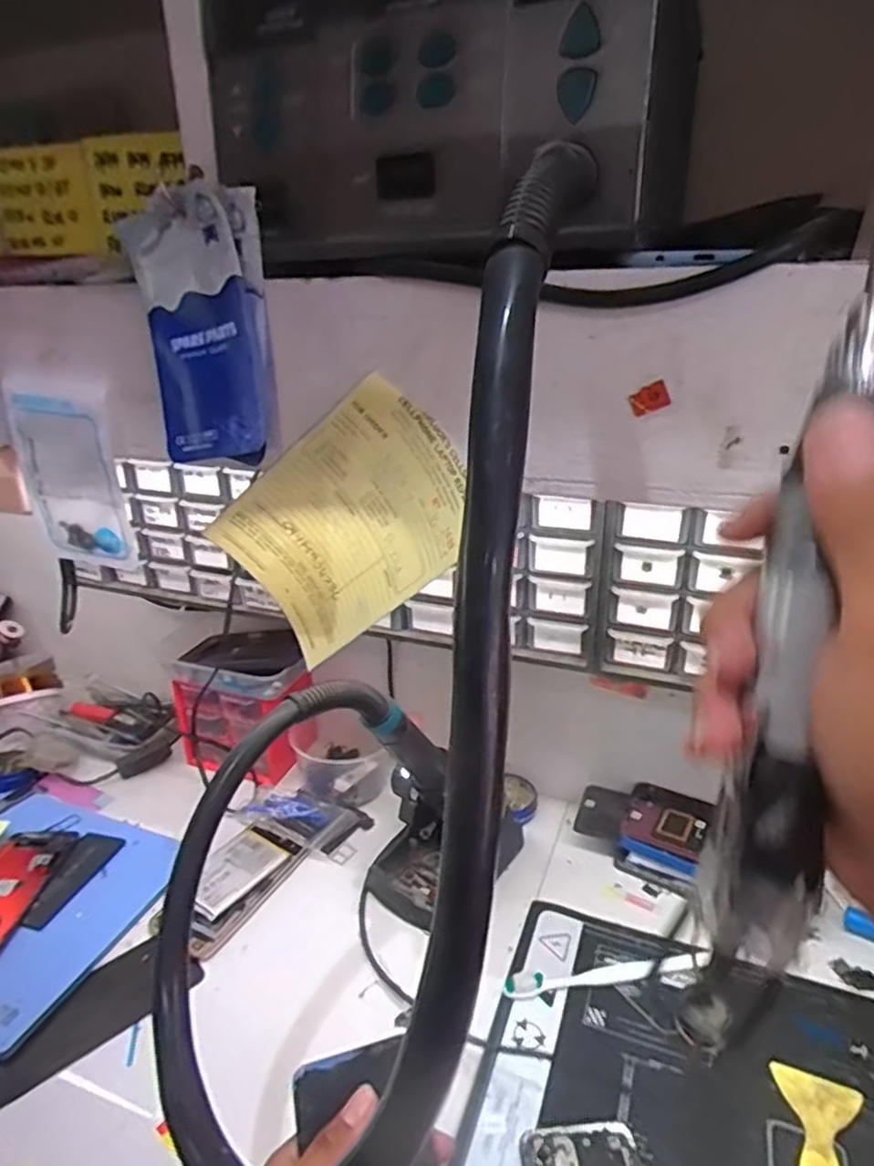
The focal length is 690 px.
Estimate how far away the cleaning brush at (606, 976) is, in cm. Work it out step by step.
Opposite edges: (504, 985), (702, 968)
Actual size parallel to the image plane ≈ 16.3 cm
Apparent size = √((702 − 504)² + (985 − 968)²) = 199 px
Depth = focal length × actual size ÷ apparent size = 690 × 16.3 ÷ 199 = 56.5 cm
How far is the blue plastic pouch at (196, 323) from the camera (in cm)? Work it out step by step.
Opposite edges: (182, 184), (214, 465)
Actual size parallel to the image plane ≈ 13.8 cm
Apparent size = √((214 − 182)² + (465 − 184)²) = 283 px
Depth = focal length × actual size ÷ apparent size = 690 × 13.8 ÷ 283 = 33.6 cm
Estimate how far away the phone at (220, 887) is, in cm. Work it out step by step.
Opposite edges: (302, 840), (193, 959)
Actual size parallel to the image plane ≈ 15.0 cm
Apparent size = √((302 − 193)² + (959 − 840)²) = 161 px
Depth = focal length × actual size ÷ apparent size = 690 × 15.0 ÷ 161 = 64.3 cm
